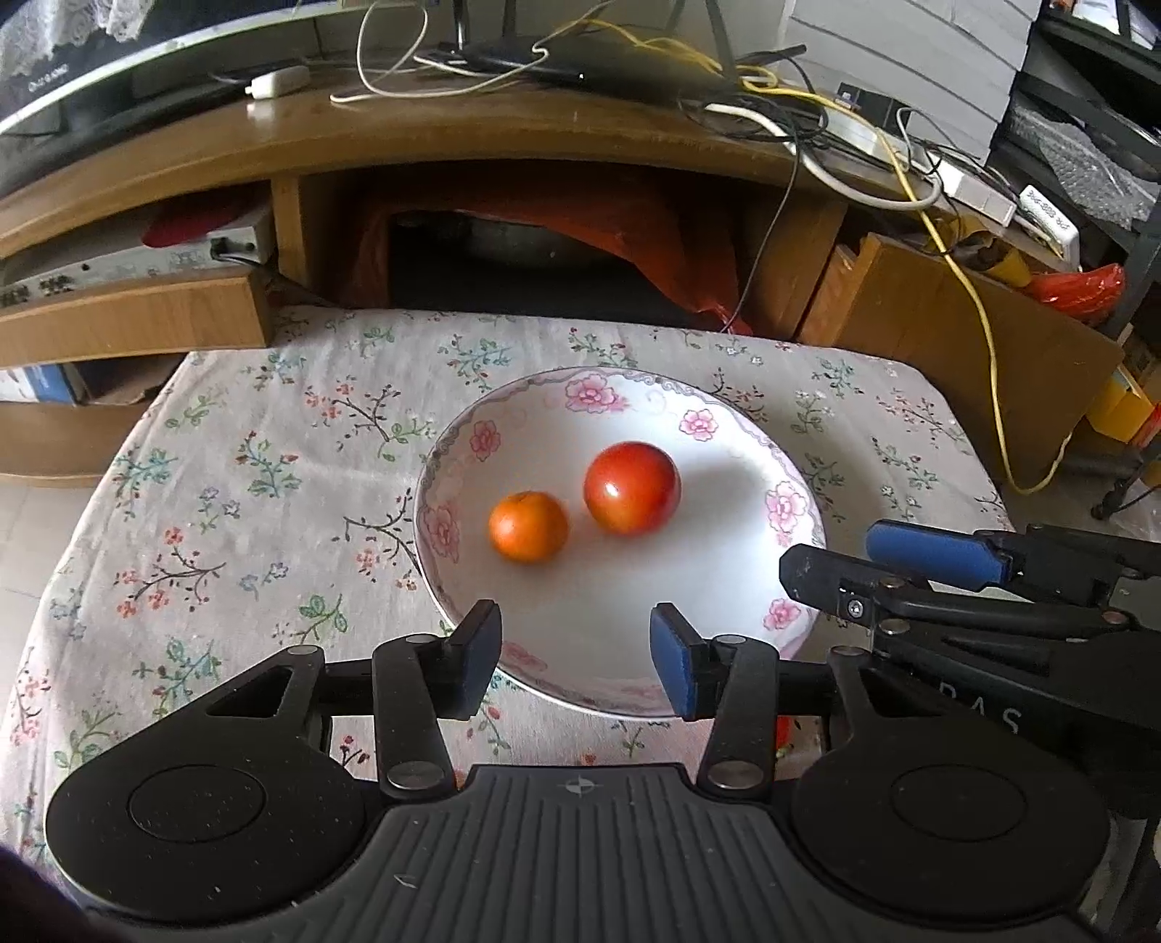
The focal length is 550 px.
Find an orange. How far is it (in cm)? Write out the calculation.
Location: (530, 521)
Edge pixels: (488, 527), (569, 527)
Span in pixels = 569 - 488 = 81 px
Actual span: about 3.4 cm
Distance from the camera = focal length * actual span / span in pixels = 550 * 3.4 / 81 = 23.1 cm
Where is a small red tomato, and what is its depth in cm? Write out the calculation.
Location: (630, 482)
Edge pixels: (584, 488), (680, 488)
Span in pixels = 680 - 584 = 96 px
Actual span: about 4.4 cm
Distance from the camera = focal length * actual span / span in pixels = 550 * 4.4 / 96 = 25.2 cm
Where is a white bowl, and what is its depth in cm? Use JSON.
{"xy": [574, 614], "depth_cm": 22.8}
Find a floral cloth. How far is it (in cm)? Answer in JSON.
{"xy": [247, 525], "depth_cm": 23.2}
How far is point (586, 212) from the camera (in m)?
0.386
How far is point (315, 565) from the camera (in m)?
0.228
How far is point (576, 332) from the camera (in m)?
0.368
